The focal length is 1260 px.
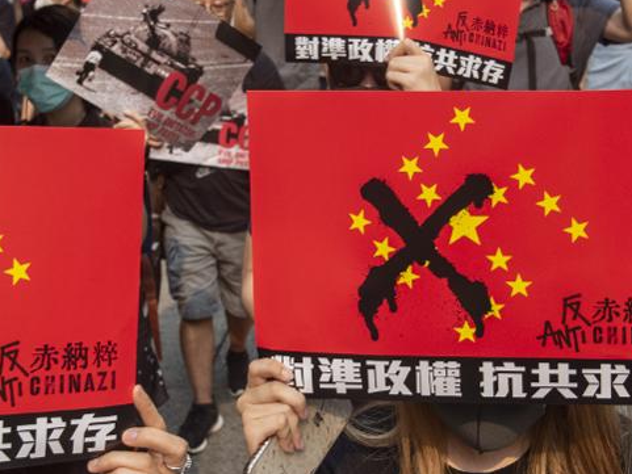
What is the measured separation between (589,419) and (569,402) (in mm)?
193

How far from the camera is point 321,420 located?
2014 millimetres

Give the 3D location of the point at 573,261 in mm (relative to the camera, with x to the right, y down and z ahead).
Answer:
(397, 39, 1939)

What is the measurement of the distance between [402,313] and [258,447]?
12.1 inches

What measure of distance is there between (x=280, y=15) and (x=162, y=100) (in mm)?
1711

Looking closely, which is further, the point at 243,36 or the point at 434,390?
the point at 243,36

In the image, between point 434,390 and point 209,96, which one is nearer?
point 434,390

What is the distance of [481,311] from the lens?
1.96m

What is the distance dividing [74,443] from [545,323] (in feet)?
2.48

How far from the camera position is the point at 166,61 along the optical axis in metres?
4.73

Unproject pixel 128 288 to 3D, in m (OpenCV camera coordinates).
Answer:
(-0.30, 0.08, 1.98)

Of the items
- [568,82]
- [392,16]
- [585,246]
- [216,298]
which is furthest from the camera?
[216,298]

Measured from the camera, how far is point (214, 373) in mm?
6431

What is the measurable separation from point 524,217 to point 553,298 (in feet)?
0.45

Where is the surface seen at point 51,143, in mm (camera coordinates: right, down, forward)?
(-400, -141, 1903)

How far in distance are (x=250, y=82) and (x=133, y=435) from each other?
3.48 m

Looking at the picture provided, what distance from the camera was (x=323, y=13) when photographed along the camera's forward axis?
12.1 feet

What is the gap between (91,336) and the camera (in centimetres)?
195

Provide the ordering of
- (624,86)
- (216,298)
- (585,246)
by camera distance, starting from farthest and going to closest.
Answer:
1. (624,86)
2. (216,298)
3. (585,246)

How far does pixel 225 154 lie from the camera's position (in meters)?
5.40

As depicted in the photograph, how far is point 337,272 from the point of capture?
197 centimetres

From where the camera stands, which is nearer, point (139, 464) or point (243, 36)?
point (139, 464)

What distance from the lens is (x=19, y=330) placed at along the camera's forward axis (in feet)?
6.30
